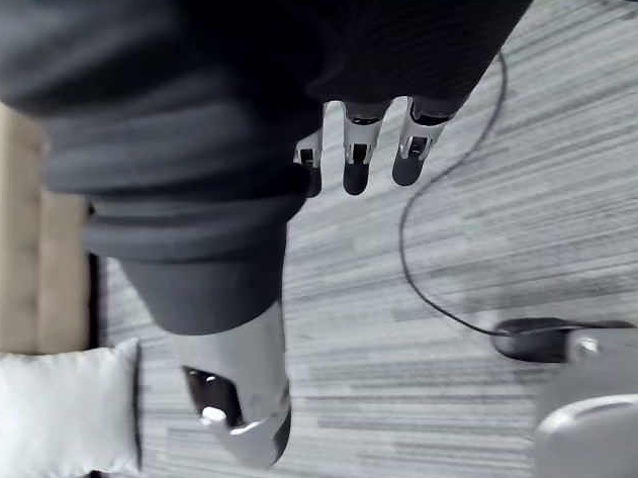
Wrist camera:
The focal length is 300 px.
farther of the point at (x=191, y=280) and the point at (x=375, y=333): the point at (x=375, y=333)
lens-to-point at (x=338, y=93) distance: 8.1 cm
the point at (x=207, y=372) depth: 7.7 cm
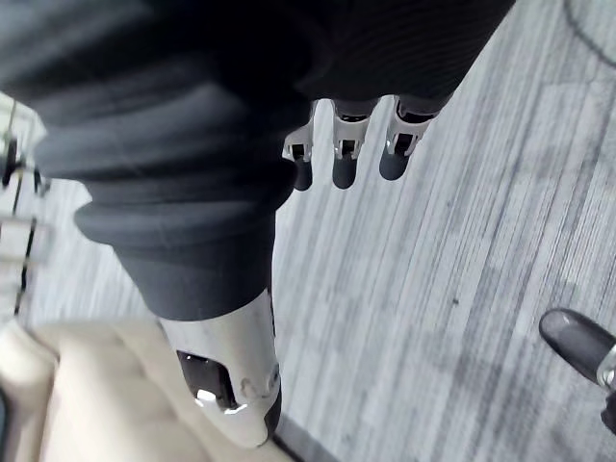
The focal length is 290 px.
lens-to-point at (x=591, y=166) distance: 46.7 cm
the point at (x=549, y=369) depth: 46.3 cm
